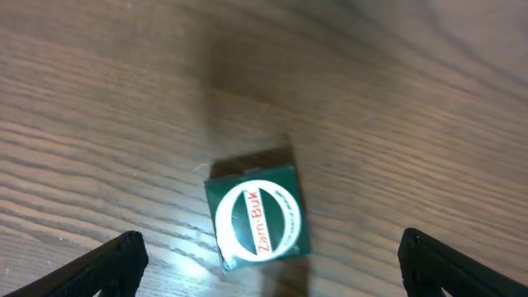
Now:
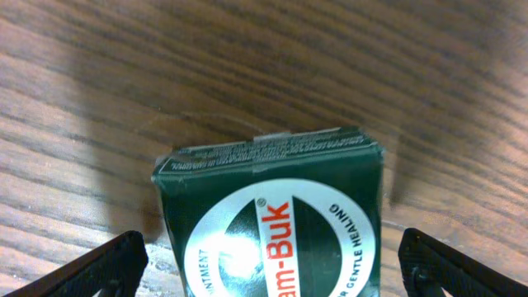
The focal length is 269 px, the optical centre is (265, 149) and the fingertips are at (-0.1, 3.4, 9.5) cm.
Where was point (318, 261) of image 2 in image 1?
[274, 218]
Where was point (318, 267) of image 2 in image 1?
[274, 221]
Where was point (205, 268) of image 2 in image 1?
[224, 223]
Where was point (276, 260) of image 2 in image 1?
[255, 218]
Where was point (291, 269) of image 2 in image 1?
[262, 223]
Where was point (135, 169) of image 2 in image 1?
[192, 190]
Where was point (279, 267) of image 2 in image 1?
[257, 222]
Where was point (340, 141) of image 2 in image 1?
[278, 166]
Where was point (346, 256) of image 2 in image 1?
[286, 215]
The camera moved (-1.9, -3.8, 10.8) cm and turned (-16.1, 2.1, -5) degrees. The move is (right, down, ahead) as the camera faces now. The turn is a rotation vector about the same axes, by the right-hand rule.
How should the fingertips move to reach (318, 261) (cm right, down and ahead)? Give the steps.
In image 1: (274, 218)
Lens distortion: small
Corrected for the turn = (274, 218) rotated by (16.1, -2.1, 5) degrees = (261, 141)
Parallax in y = 141 - 261 = -120 px
Pixels from centre = 141 - 149 = -8 px
Depth = (focal length · move down - pixels from centre · move ahead) / parallax = (269 · (-3.8) - (-8) · 10.8) / (-120) = (-1022.2 - (-86.4)) / (-120) = -935.8 / (-120) = 7.8 cm
Right of the camera = (x - centre x) · depth / focal length = (318 - 265) · 7.8 / 269 = 1.5 cm
Down from the camera = (y - centre y) · depth / focal length = (261 - 149) · 7.8 / 269 = 3.2 cm
From the fingertips = (right, down, depth) - fingertips = (1.5, 3.2, 7.8) - (-0.1, 3.4, 9.5) = (1.6, -0.2, -1.7) cm
Between the fingers? yes
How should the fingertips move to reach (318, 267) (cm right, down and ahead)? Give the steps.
In image 1: (274, 221)
Lens distortion: small
Corrected for the turn = (274, 221) rotated by (16.1, -2.1, 5) degrees = (261, 144)
Parallax in y = 144 - 267 = -123 px
Pixels from centre = 144 - 149 = -5 px
Depth = (focal length · move down - pixels from centre · move ahead) / parallax = (269 · (-3.8) - (-5) · 10.8) / (-123) = (-1022.2 - (-54)) / (-123) = -968.2 / (-123) = 7.9 cm
Right of the camera = (x - centre x) · depth / focal length = (318 - 265) · 7.9 / 269 = 1.6 cm
Down from the camera = (y - centre y) · depth / focal length = (267 - 149) · 7.9 / 269 = 3.5 cm
From the fingertips = (right, down, depth) - fingertips = (1.6, 3.5, 7.9) - (-0.1, 3.4, 9.5) = (1.7, 0.1, -1.6) cm
Between the fingers? yes
